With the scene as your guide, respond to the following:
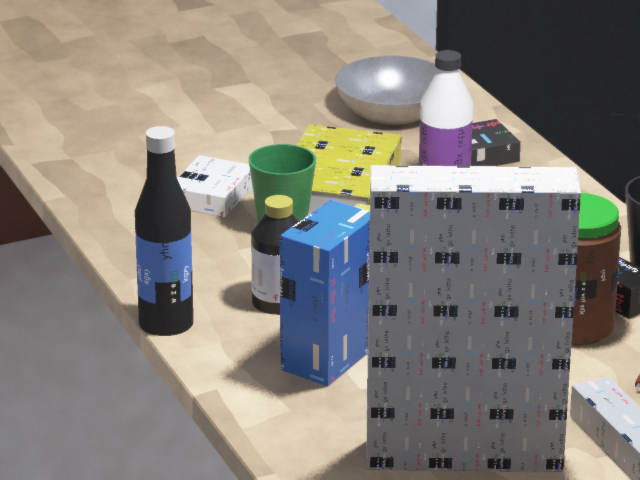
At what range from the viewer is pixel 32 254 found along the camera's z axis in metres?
4.020

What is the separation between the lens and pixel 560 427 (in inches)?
91.51

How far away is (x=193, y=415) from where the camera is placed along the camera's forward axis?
2478 millimetres

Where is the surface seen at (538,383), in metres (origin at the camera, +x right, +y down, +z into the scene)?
(0.212, 0.139, 2.300)

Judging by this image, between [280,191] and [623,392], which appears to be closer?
[623,392]

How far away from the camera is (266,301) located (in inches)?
102.87

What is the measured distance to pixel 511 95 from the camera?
13.047 ft

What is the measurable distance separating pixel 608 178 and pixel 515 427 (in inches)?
73.66

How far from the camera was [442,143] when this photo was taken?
2771 millimetres

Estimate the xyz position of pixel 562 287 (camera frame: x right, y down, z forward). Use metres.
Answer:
(0.230, 0.045, 2.249)

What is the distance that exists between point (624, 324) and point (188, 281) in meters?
0.479

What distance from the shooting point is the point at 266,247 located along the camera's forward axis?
8.465ft

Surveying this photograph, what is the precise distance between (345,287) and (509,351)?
24.3 centimetres

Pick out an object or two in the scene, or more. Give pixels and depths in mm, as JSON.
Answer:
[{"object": "bowl", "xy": [385, 87], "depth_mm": 3106}, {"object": "cup", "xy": [283, 176], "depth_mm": 2715}]

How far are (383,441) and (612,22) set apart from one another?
1809 millimetres

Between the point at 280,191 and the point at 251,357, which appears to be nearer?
the point at 251,357

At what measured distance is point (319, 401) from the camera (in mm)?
2462

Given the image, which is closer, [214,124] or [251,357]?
[251,357]
